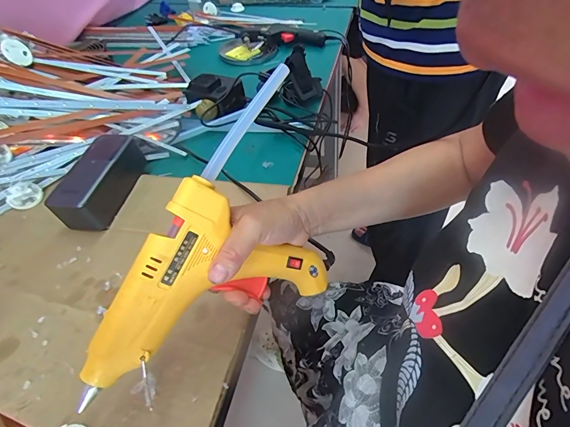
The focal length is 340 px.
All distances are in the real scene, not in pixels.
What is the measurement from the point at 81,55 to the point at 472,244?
70.5 cm

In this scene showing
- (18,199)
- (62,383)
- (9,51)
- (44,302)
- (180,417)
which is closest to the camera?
(180,417)

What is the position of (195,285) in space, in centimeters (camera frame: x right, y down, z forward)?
(-7.1, 5.7, 28.1)

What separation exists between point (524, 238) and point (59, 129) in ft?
1.95

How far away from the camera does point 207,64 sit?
804 millimetres

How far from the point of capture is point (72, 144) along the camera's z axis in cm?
53.6

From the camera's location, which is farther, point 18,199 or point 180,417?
point 18,199

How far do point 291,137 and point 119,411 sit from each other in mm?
412

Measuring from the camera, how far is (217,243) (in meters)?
0.29

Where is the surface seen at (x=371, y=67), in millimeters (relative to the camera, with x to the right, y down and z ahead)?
(170, -287, 661)

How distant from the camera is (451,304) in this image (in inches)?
7.71

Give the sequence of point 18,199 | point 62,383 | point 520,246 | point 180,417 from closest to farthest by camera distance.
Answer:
point 520,246 < point 180,417 < point 62,383 < point 18,199

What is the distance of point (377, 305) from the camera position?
505mm

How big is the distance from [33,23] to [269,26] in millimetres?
492

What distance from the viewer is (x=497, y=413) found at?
13.1cm

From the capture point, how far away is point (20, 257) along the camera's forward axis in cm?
43.3

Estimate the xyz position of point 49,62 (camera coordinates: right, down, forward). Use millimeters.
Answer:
(-382, -247, 598)

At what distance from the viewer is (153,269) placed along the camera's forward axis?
26.9cm

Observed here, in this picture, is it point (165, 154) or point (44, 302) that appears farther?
point (165, 154)

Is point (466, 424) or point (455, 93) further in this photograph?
point (455, 93)

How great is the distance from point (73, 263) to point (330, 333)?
361 mm

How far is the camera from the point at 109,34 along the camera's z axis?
34.80 inches

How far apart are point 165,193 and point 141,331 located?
262mm
